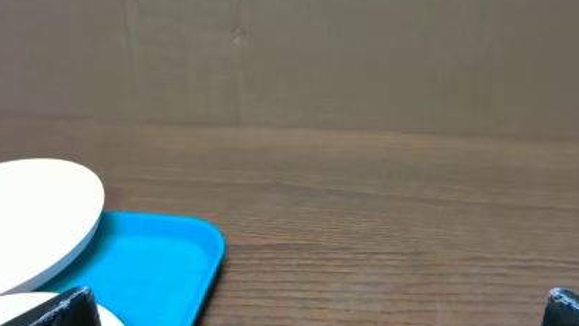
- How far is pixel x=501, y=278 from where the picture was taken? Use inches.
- Looks like 14.1 in.
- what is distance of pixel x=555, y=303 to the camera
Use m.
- Pixel x=555, y=303 sits about 0.087 m away.
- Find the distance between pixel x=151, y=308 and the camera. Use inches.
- About 13.5 in from the camera.
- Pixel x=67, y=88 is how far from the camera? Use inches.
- Its depth is about 26.6 in.
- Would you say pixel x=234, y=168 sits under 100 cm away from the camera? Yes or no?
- Yes.
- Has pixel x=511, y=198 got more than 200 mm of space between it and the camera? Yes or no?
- Yes.
